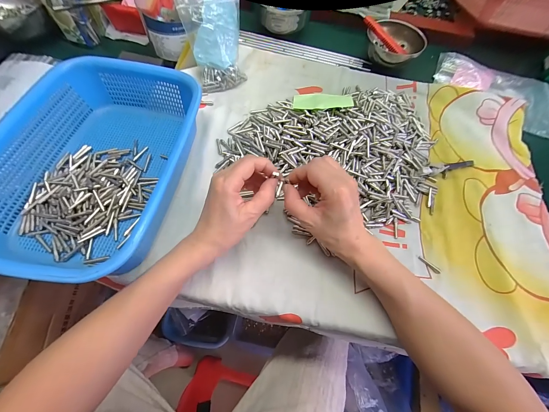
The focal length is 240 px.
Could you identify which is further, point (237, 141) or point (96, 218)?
point (237, 141)

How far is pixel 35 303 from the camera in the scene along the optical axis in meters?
0.56

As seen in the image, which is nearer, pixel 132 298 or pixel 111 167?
pixel 132 298

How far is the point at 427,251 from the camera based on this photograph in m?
0.32

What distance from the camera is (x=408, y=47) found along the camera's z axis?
467 mm

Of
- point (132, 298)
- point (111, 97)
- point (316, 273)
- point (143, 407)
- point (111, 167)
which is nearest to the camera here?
point (132, 298)

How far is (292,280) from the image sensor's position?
0.29m

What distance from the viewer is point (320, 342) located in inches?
19.26

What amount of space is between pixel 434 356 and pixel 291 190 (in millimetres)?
207

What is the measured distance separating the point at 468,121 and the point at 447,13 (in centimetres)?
33.8

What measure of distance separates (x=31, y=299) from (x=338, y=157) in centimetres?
73.4

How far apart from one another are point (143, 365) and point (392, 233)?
64.8cm

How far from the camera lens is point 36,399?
189 millimetres

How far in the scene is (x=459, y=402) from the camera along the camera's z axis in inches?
8.58

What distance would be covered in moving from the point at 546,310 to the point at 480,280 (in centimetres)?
7.2

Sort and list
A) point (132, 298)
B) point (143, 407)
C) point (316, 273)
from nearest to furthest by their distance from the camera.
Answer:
point (132, 298)
point (316, 273)
point (143, 407)

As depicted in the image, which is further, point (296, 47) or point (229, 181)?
point (296, 47)

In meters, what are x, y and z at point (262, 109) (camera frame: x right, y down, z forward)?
(-0.020, -0.162, 0.409)

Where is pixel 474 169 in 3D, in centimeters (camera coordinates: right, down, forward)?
(31.1, -5.7, 37.7)

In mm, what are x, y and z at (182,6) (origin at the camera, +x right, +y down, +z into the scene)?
(-129, -280, 340)

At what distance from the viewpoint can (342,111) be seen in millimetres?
377

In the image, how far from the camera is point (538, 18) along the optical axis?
0.44m

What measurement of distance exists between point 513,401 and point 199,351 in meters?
0.93
